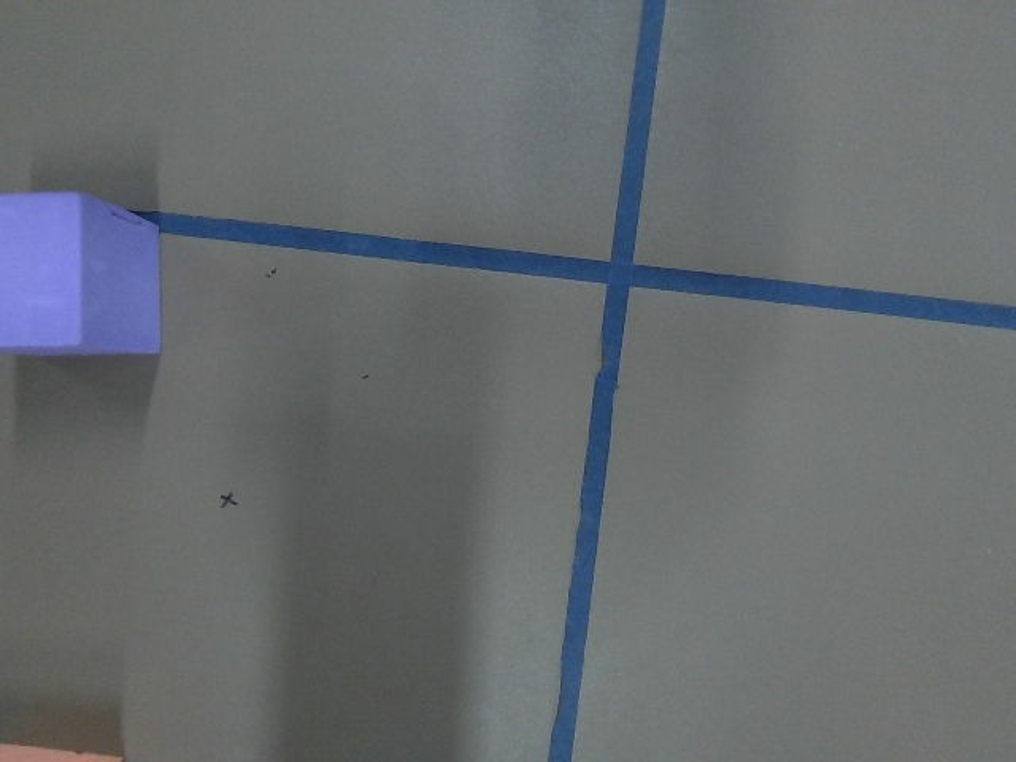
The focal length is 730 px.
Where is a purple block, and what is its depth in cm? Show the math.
Position in the image: (80, 257)
Edges: (80, 194), (80, 353)
Span in the image = 353 - 194 = 159 px
Actual span ~ 6.1 cm
Distance = focal length * actual span / span in the image = 730 * 6.1 / 159 = 28.0 cm
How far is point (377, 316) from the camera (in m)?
0.337
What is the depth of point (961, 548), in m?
0.326
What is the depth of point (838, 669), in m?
0.327
